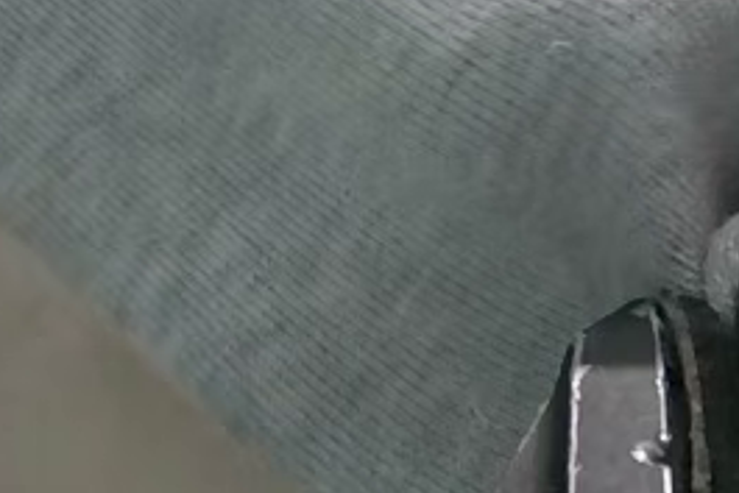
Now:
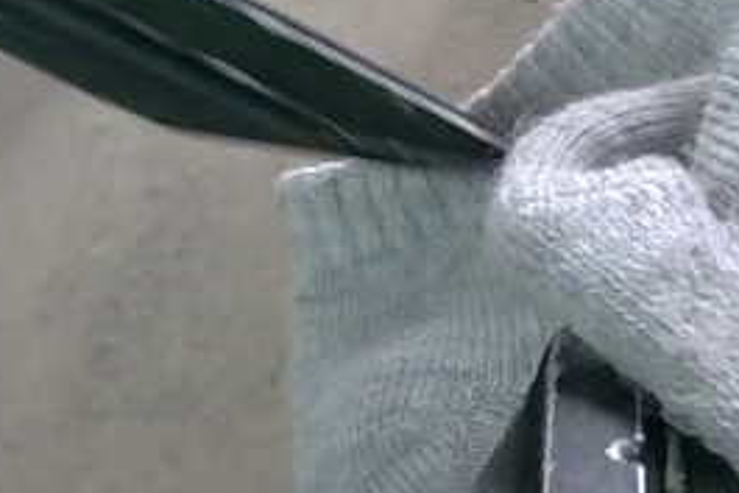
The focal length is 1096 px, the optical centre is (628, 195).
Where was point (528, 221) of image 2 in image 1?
moved
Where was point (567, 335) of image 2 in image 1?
on the gripper
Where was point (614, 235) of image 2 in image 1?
moved
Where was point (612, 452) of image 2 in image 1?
on the gripper
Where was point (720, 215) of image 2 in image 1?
moved
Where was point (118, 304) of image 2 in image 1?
out of view
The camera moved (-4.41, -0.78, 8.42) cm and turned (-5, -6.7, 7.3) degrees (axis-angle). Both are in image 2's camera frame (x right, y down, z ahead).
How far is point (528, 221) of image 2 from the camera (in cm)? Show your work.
In image 1: it moved, so can't triangulate
Estimated depth: about 7.8 cm
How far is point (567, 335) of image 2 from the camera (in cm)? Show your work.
In image 1: it moves with the camera, so can't triangulate
Estimated depth: about 7.9 cm
